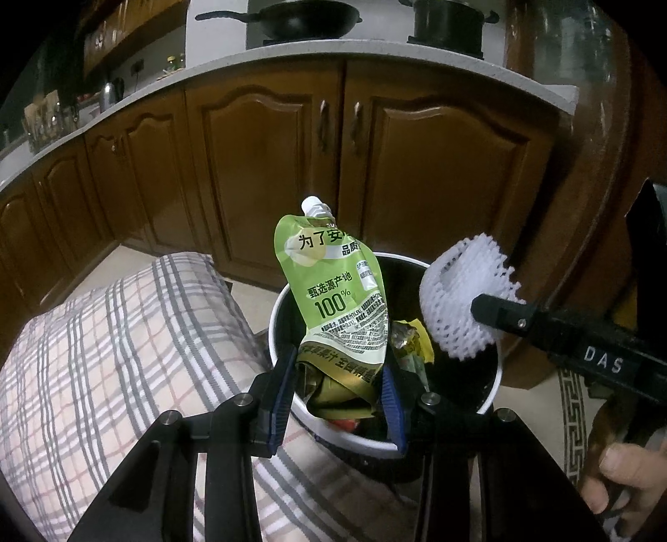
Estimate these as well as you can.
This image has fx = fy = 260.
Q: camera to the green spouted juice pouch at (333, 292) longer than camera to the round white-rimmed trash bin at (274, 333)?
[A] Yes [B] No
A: B
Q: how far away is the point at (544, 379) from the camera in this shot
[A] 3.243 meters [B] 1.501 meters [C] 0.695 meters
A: C
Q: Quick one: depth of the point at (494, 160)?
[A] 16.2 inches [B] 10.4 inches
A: A
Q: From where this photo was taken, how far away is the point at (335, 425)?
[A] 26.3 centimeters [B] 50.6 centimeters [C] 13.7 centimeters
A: C
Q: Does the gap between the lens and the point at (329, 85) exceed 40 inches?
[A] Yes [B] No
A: B
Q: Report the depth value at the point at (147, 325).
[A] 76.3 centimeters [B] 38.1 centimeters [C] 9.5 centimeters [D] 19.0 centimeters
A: D
